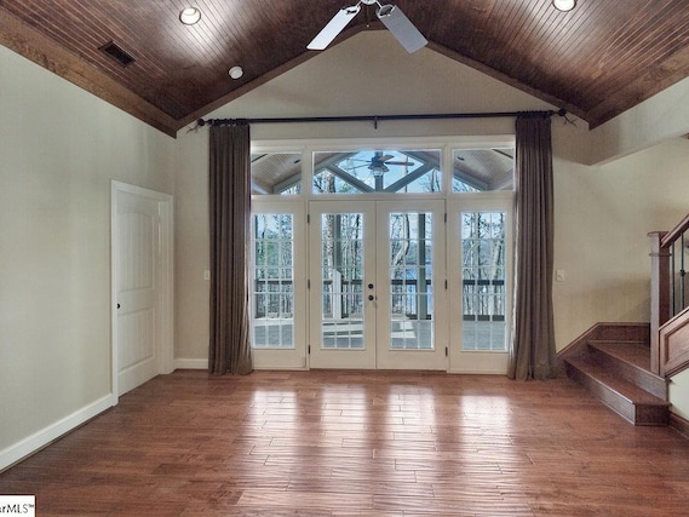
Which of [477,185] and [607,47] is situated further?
[477,185]

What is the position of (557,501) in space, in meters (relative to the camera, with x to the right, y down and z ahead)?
(1.27, 1.45, 2.25)

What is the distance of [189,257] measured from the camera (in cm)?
491

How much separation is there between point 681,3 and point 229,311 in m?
4.92

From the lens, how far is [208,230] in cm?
484

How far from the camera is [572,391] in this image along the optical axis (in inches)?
156

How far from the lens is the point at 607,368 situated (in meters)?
4.07

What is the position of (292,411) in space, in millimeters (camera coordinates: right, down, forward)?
(-482, 1425, 3612)

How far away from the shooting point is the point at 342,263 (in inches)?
189

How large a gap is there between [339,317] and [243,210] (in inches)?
69.4

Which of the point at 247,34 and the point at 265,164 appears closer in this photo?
the point at 247,34

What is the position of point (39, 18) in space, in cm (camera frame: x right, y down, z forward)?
(-219, -172, 284)

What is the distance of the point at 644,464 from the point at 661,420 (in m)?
0.81

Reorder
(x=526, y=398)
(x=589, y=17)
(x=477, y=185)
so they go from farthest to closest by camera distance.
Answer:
(x=477, y=185) → (x=526, y=398) → (x=589, y=17)

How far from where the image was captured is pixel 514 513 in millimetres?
2150

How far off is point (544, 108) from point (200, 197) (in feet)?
14.2

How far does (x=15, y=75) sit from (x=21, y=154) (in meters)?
0.55

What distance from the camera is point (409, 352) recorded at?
4.72 m

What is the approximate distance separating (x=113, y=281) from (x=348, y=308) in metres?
2.52

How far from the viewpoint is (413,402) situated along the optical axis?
12.3ft

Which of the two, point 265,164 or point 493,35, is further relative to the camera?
point 265,164

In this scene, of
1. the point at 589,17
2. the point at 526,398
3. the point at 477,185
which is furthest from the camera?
the point at 477,185

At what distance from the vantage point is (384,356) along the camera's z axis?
474 centimetres
